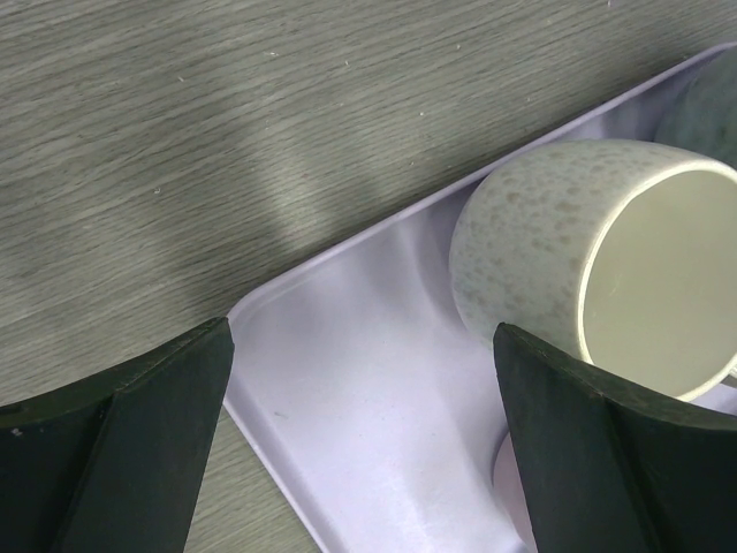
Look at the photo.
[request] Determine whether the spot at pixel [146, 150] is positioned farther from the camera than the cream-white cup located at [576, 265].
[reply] Yes
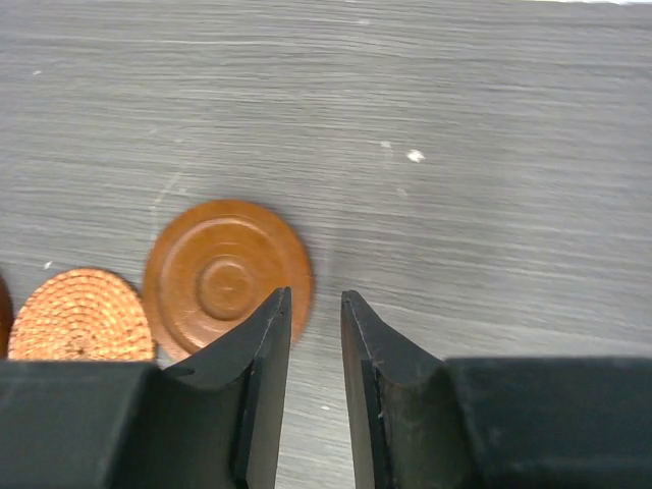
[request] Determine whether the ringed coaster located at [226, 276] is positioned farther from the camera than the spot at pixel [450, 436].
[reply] Yes
